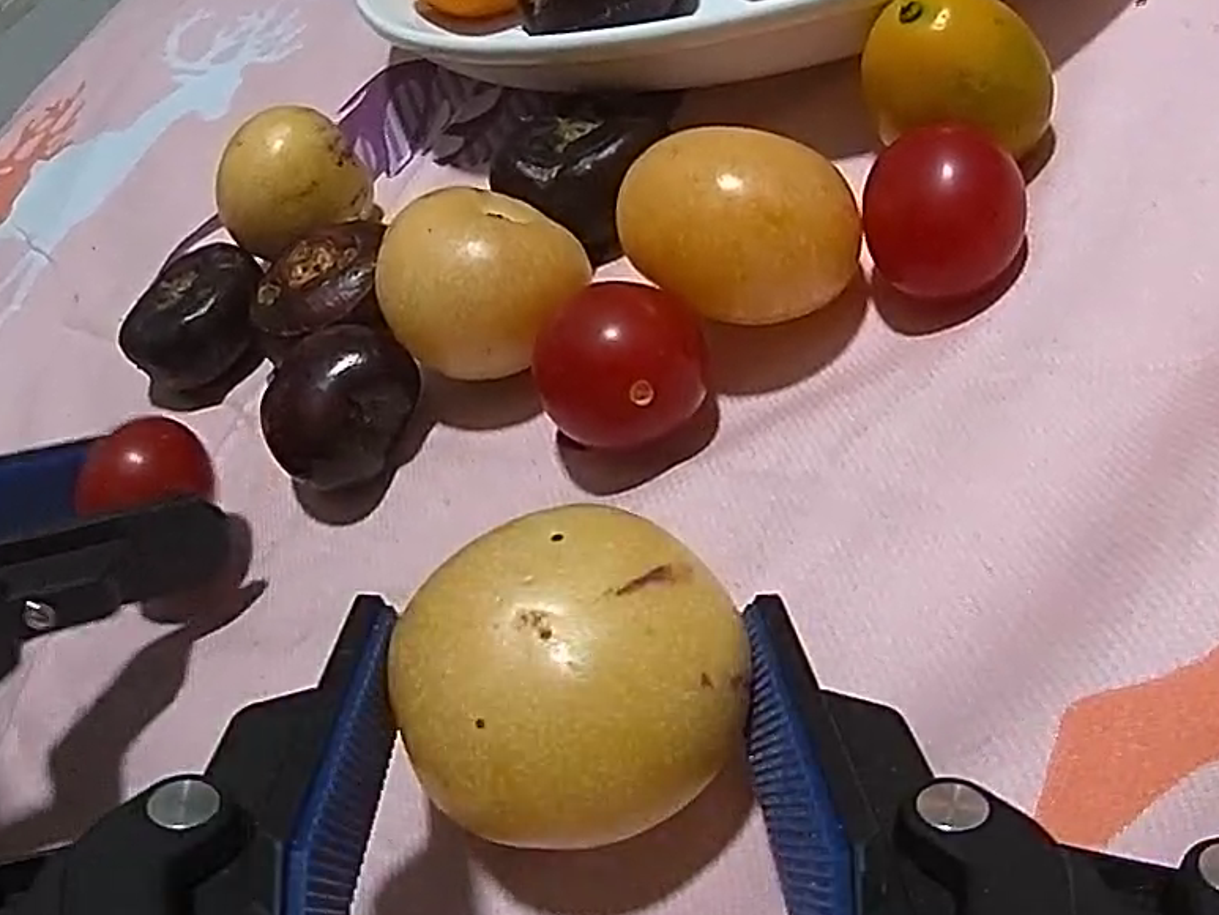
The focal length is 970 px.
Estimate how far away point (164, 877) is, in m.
0.066
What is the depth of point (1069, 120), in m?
0.174
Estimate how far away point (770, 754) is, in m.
0.100
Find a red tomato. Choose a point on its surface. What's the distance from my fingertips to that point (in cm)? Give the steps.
Where the fingertips would meet: pixel (580, 644), depth ≈ 12.9 cm
Red tomato: pixel (623, 351), depth ≈ 15.1 cm
Ahead = object depth - fingertip depth = 15.1 - 12.9 = 2.2 cm
Right of the fingertips ≈ 0.7 cm
Down from the fingertips ≈ -4.0 cm
Straight-line distance = √(ahead² + right² + down²) = √(2.2² + 0.7² + (-4.0)²) = 4.6 cm
